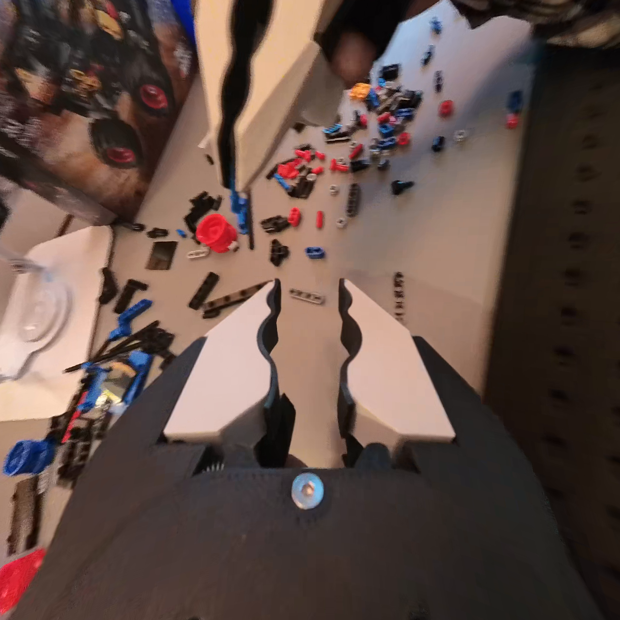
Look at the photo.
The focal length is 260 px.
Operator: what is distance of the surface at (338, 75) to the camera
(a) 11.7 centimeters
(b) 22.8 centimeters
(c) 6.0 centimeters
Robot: (a) 11.7 centimeters
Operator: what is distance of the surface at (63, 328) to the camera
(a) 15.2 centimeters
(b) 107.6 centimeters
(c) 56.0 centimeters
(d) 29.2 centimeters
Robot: (d) 29.2 centimeters
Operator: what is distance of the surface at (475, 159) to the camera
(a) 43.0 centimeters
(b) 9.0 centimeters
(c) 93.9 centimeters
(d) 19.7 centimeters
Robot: (d) 19.7 centimeters
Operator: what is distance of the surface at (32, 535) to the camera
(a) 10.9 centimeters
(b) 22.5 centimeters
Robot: (b) 22.5 centimeters
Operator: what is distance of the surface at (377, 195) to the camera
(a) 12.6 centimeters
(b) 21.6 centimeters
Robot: (b) 21.6 centimeters
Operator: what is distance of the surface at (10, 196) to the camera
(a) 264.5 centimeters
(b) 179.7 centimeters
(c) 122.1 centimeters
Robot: (b) 179.7 centimeters
